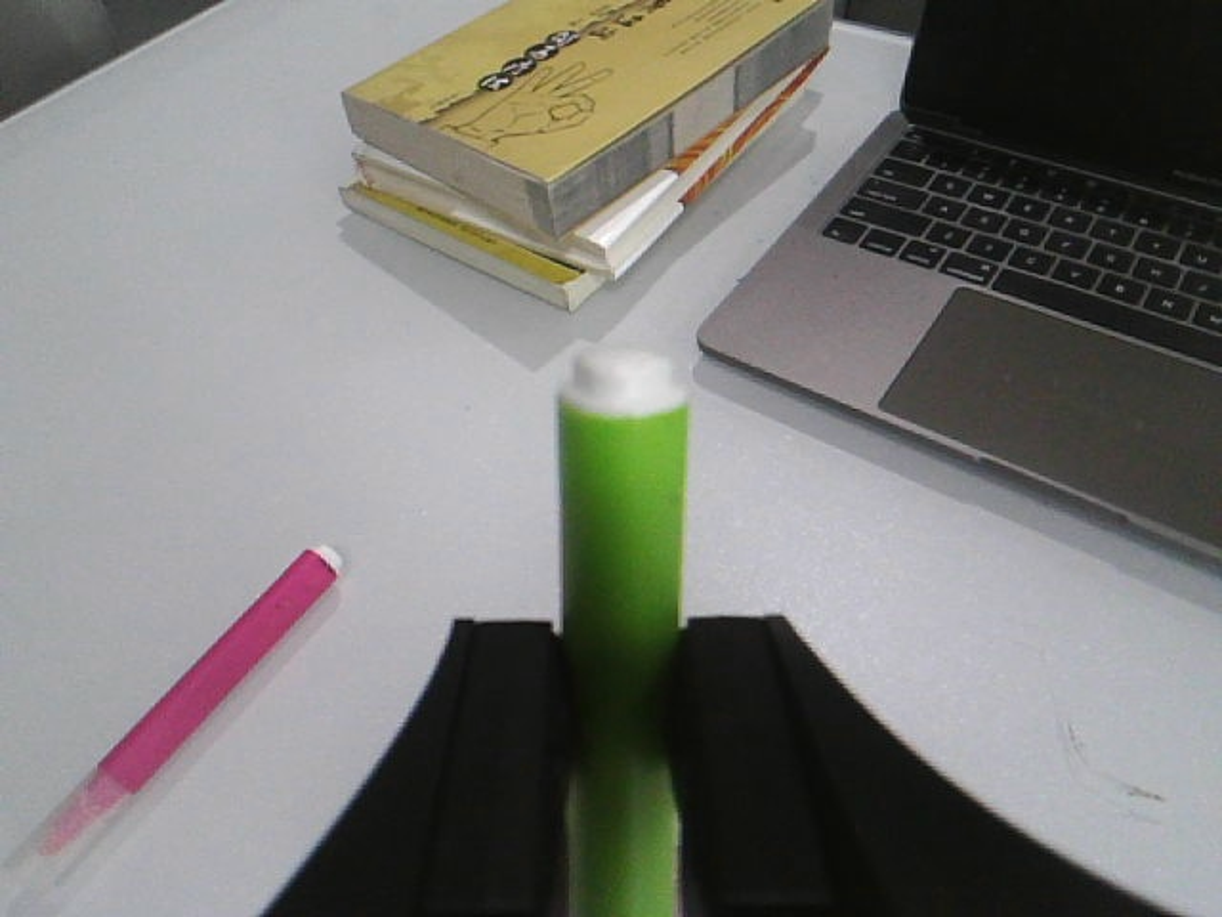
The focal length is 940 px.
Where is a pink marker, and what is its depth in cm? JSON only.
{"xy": [142, 753], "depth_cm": 29.5}
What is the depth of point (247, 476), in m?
0.39
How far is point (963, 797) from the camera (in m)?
0.08
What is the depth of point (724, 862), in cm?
7.9
